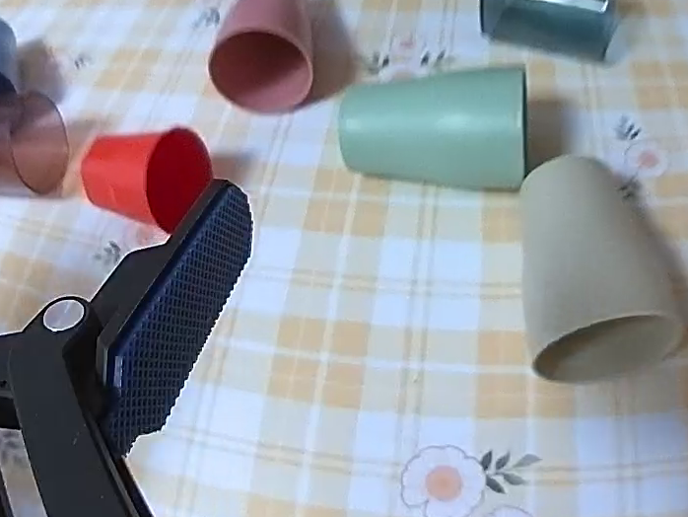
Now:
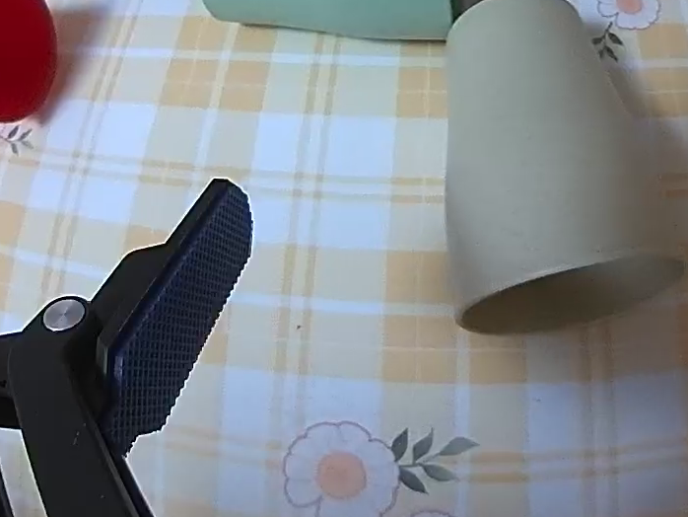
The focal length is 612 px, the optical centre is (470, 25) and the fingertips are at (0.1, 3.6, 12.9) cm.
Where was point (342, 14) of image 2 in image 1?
[447, 171]
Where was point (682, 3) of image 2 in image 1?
[687, 157]
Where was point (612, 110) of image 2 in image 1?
[634, 233]
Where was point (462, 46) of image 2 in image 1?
[530, 193]
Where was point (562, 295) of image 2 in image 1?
[601, 350]
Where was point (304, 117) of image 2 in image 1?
[415, 241]
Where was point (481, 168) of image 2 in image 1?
[547, 268]
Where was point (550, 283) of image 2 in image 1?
[593, 337]
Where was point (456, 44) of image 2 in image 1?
[526, 192]
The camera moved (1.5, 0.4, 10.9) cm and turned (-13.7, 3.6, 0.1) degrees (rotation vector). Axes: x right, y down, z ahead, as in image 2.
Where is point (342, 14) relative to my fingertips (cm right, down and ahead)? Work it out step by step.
Match in image 1: (447, 171)
Lens distortion: small
Without the rotation = (447, 171) rotated by (13.7, -3.6, -0.1) degrees = (409, 22)
Parallax in x = 409 - 342 = 67 px
Pixels from centre = 409 - 470 = -61 px
Depth = (focal length * move right - pixels from centre * move ahead) / parallax = (612 * 1.5 - (-61) * 10.9) / 67 = (918 - (-664.9)) / 67 = 1582.9 / 67 = 23.6 cm
Right of the camera = (x - centre x) * depth / focal length = (342 - 470) * 23.6 / 612 = -4.9 cm
Down from the camera = (y - centre y) * depth / focal length = (14 - 25) * 23.6 / 612 = -0.4 cm
Offset = (right, down, depth) - fingertips = (-4.9, -0.4, 23.6) - (0.1, 3.6, 12.9) = (-5.0, -4.0, 10.7) cm
Would the fingertips close on that exact spot? no
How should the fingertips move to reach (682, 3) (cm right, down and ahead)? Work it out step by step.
Match in image 1: (687, 157)
Lens distortion: too large to triangulate
Depth by eye ~ 28.3 cm
Right of the camera ~ 10.3 cm
Down from the camera ~ -1.1 cm
Offset = (right, down, depth) - fingertips = (10.3, -1.1, 28.3) - (0.1, 3.6, 12.9) = (10.2, -4.7, 15.4) cm
Would the fingertips close on that exact spot? no
